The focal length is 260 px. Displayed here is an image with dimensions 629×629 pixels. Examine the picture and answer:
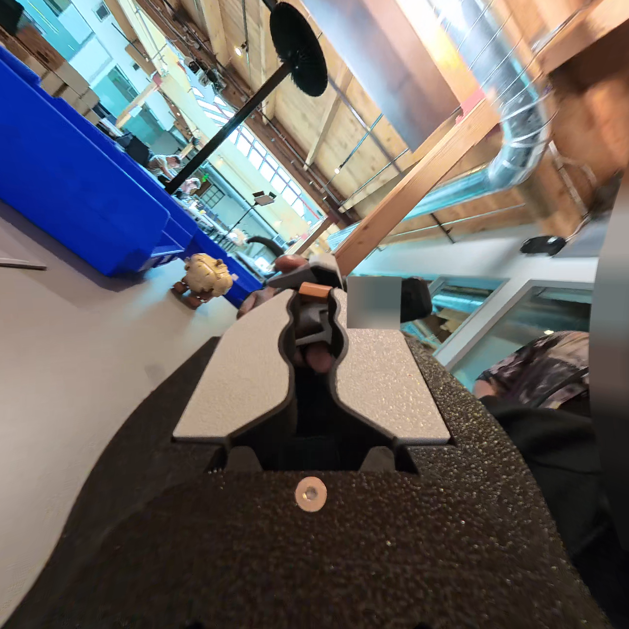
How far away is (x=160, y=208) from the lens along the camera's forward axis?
28.1cm

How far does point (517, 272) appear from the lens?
234.5 centimetres

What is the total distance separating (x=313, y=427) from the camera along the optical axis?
271mm

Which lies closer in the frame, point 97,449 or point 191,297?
point 97,449

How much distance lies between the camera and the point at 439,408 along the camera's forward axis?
69 mm

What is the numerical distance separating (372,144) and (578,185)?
2786 millimetres

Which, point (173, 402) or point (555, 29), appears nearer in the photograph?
point (173, 402)

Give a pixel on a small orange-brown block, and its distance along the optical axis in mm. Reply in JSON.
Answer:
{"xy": [314, 292], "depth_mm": 135}

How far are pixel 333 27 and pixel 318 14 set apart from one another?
12.0 cm

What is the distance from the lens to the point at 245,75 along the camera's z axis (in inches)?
193.15

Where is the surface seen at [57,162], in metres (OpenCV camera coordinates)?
(-0.247, -0.146, 0.254)

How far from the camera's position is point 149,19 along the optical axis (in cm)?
473.3

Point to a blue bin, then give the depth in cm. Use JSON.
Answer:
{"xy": [78, 190], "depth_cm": 26.4}

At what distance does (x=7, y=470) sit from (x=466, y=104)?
277.1cm

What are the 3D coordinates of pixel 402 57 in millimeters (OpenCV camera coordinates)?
(648, -1889, 1937)

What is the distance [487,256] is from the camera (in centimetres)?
284.5

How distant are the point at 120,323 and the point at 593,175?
124.27 inches

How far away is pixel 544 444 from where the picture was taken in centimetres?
29.6

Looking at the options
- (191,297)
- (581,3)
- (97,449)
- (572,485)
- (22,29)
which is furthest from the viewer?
(22,29)
